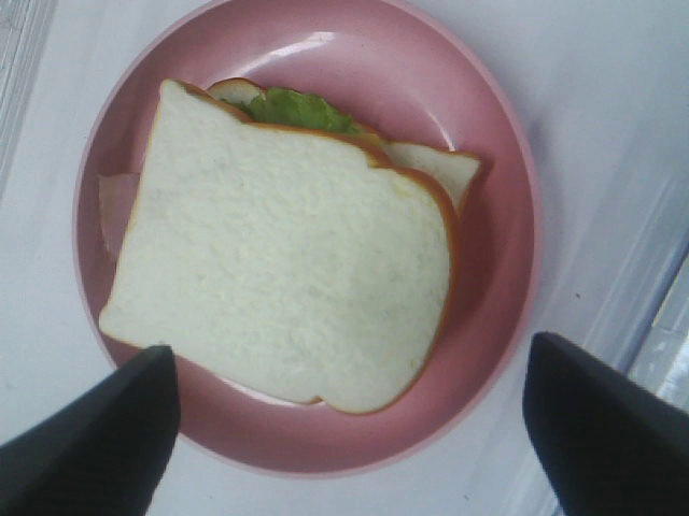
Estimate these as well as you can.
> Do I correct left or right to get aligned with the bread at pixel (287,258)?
Looks like left.
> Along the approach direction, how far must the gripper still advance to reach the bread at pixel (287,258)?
8.2 cm along the approach axis.
